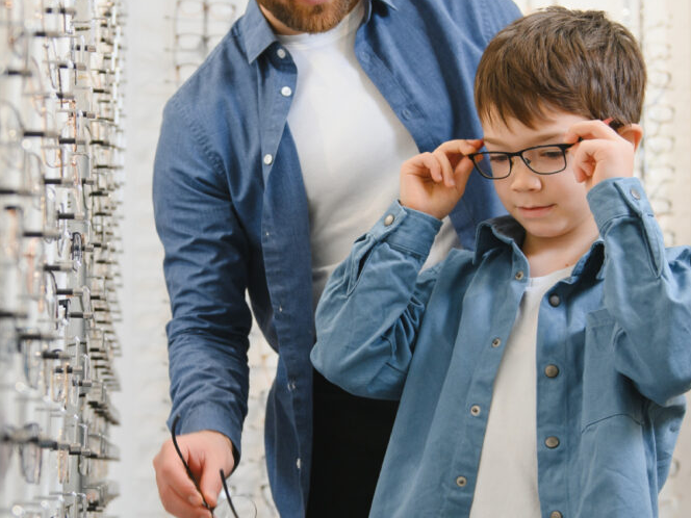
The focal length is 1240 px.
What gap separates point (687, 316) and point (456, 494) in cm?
27

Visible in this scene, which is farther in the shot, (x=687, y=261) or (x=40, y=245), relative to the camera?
(x=687, y=261)

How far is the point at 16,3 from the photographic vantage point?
654mm

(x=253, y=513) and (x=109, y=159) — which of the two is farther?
(x=253, y=513)

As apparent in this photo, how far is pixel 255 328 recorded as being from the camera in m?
2.91

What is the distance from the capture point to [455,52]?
1.48m

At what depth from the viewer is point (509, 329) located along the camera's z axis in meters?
1.23

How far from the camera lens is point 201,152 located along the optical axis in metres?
1.55

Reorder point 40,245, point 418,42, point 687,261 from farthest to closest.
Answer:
point 418,42 → point 687,261 → point 40,245

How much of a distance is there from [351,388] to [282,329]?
0.19m

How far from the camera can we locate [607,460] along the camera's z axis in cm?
111

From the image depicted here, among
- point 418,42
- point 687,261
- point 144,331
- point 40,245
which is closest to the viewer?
point 40,245

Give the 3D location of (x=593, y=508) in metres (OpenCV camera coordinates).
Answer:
(0.21, 0.22, 1.10)

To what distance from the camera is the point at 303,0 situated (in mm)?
1448

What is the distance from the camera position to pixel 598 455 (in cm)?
112

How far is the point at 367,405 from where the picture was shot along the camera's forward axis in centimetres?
143

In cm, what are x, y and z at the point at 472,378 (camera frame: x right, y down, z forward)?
(12, 12, 123)

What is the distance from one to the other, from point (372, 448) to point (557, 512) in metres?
0.33

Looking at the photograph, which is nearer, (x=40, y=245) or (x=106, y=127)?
(x=40, y=245)

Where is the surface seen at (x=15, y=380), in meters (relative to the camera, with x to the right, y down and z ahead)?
(-0.18, 0.07, 0.66)

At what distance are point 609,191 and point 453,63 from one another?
38 centimetres

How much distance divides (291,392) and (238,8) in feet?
5.59

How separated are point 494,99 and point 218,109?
0.42 m
